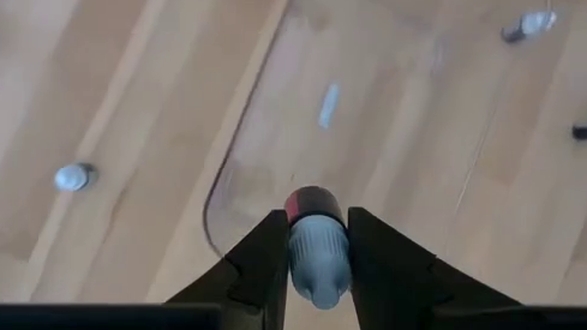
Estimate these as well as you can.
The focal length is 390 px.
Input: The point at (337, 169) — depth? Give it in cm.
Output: About 34.7 cm.
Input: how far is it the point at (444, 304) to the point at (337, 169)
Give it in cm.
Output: About 28.9 cm.
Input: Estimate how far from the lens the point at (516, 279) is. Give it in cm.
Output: About 39.3 cm.
